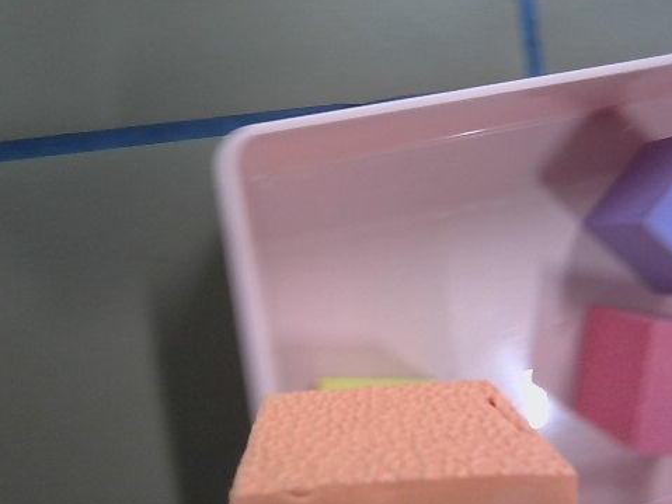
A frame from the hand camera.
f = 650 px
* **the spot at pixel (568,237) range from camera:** 362mm
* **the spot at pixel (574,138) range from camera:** 360mm
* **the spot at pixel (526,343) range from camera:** 361mm
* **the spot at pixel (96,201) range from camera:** 331mm
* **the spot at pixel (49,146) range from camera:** 327mm
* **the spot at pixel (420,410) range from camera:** 137mm
